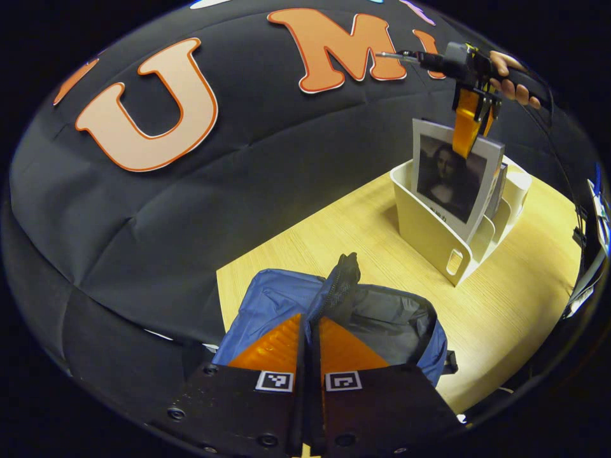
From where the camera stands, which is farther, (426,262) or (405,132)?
(405,132)

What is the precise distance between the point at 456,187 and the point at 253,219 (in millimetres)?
493

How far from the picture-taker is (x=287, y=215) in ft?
1.96

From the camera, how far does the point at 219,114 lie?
1.046 feet

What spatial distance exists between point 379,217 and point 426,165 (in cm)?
25.7

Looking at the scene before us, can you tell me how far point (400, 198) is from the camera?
0.38m

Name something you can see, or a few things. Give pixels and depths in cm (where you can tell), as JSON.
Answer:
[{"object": "white bookshelf", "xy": [438, 229], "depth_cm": 31.0}, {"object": "book", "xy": [450, 178], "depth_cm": 26.1}, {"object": "wooden table", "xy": [520, 306]}, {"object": "blue schoolbag", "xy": [393, 321], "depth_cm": 28.9}]

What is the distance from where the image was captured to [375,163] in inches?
22.83

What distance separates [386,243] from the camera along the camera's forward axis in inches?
18.76

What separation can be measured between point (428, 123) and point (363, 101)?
0.811 feet

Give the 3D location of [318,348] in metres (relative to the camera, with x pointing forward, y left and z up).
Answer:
(0.093, -0.007, -0.074)

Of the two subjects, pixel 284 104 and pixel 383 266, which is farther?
pixel 383 266

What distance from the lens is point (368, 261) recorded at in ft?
1.51

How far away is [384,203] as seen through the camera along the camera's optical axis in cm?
56.5

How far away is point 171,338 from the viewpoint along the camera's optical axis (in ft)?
1.57

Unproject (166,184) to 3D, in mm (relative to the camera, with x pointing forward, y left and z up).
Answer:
(386, 324, 120)

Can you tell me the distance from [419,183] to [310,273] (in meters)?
0.35

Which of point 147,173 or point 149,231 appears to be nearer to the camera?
point 147,173
